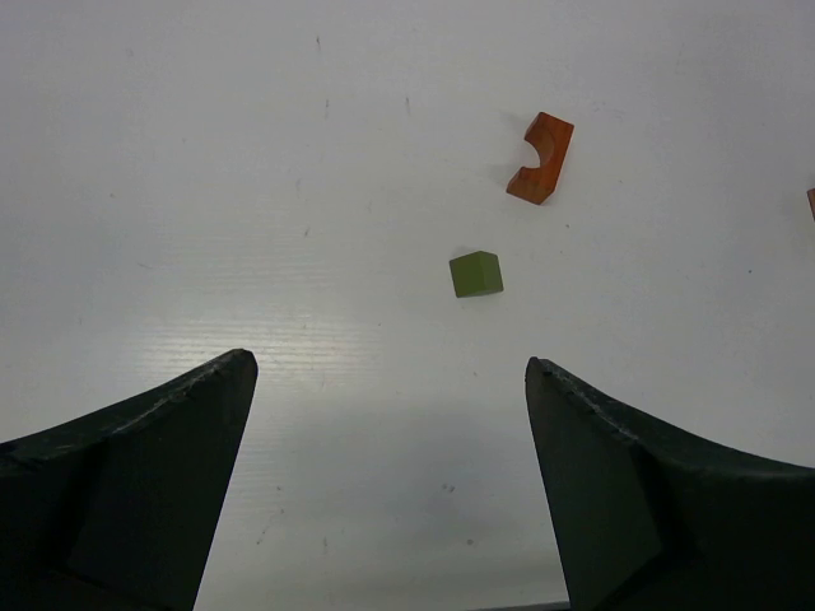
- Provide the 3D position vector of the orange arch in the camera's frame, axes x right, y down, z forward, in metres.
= (0.109, -0.122, 0.393)
